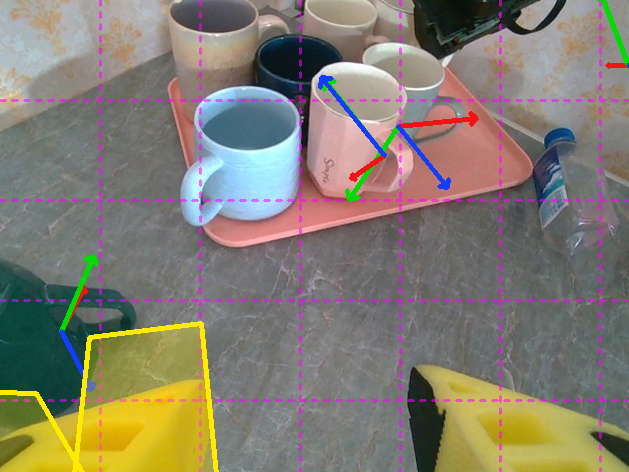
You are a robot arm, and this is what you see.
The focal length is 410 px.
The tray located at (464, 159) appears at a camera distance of 48.3 centimetres.
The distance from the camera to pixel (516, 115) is 61.2 centimetres.
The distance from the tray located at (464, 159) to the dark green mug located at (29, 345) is 45.2 centimetres.
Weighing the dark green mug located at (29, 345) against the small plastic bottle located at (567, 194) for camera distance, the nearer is the dark green mug.
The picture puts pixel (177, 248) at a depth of 36.7 centimetres.
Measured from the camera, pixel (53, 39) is 42.9 centimetres away.
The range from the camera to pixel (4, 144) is 41.8 centimetres.
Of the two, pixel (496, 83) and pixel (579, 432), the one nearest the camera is pixel (579, 432).
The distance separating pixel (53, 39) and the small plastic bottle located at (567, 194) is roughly 55.4 centimetres.
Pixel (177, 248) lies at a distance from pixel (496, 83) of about 51.6 centimetres.
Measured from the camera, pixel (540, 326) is 36.5 centimetres away.
